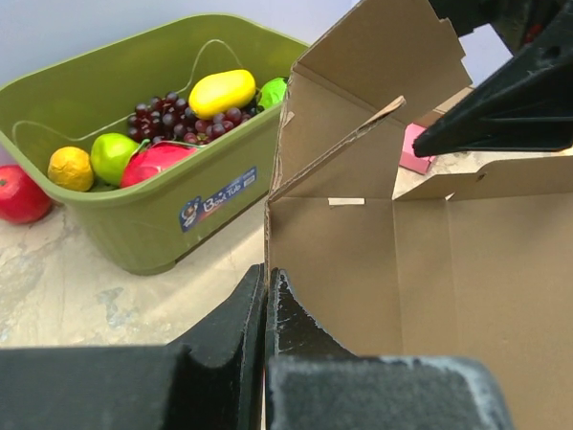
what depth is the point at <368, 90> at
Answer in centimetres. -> The depth is 20.7 cm.
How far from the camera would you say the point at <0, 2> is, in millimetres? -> 426 mm or so.
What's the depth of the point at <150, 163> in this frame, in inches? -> About 17.1 in from the camera.
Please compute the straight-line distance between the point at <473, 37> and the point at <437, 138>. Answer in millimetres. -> I'd say 692 mm.
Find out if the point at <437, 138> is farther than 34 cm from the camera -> No
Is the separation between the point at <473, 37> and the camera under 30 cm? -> No
